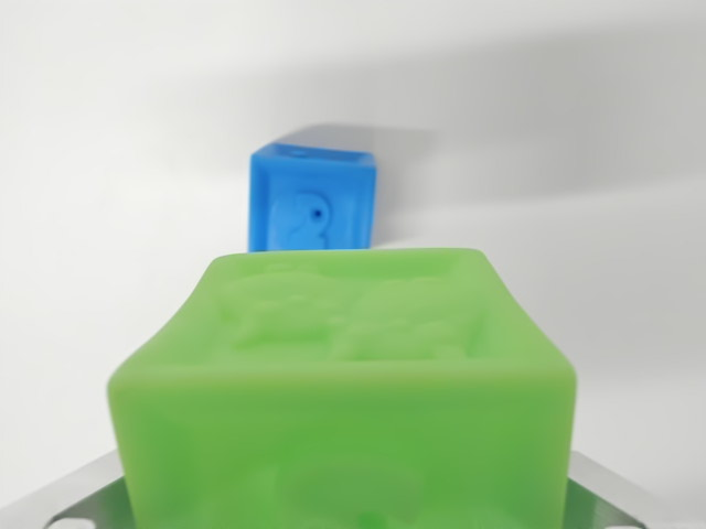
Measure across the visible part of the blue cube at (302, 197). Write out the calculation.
True span ≈ 5.3 cm
Opposite edges: (250, 197), (374, 197)
Span in pixels = 374 − 250 = 124 px
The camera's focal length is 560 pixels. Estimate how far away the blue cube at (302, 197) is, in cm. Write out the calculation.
Distance from the camera = focal length × true span ÷ span in pixels = 560 × 5.3 ÷ 124 = 23.9 cm
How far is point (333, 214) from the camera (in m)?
0.243
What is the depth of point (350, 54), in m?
0.272
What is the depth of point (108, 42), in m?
0.272
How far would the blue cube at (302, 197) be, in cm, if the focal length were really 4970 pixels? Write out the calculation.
Distance from the camera = focal length × true span ÷ span in pixels = 4970 × 5.3 ÷ 124 = 212.4 cm
